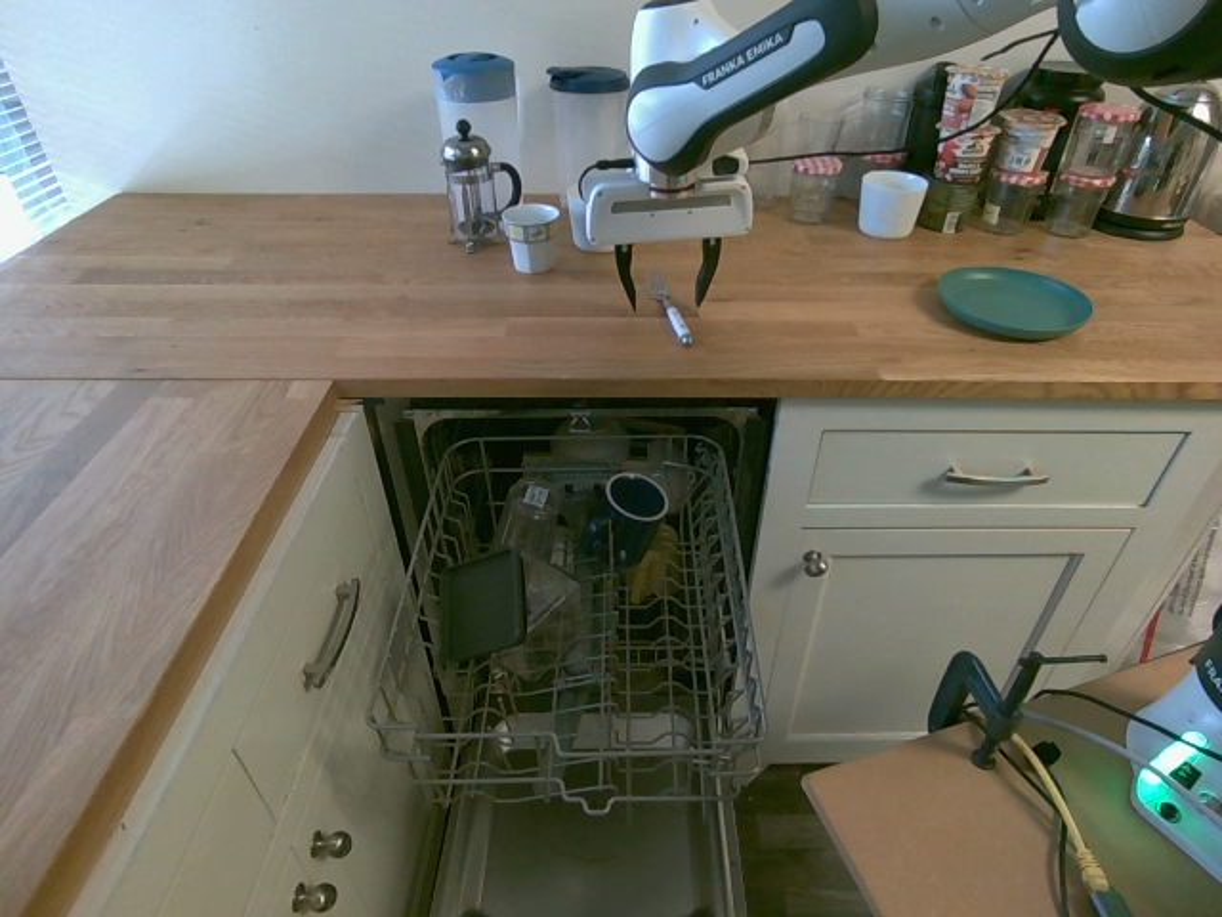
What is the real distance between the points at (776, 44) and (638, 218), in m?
0.316
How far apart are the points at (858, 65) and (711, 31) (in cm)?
20.8
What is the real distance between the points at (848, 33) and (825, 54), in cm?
2.1
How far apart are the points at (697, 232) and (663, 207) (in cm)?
5.3
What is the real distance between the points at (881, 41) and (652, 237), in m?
0.378
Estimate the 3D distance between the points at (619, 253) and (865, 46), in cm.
40.4
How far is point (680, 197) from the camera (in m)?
0.884
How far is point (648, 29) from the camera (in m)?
0.755
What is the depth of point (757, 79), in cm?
62.0
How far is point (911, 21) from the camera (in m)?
0.557
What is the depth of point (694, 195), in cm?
88.4
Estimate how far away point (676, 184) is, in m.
0.845
